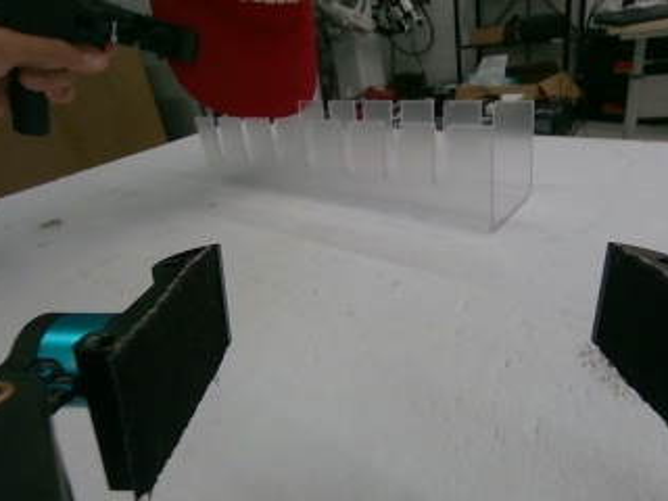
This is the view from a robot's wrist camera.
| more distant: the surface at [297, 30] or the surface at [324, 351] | The surface at [297, 30]. |
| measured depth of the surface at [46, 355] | 7.1 centimetres. |
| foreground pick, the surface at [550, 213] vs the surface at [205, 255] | The surface at [205, 255]. |
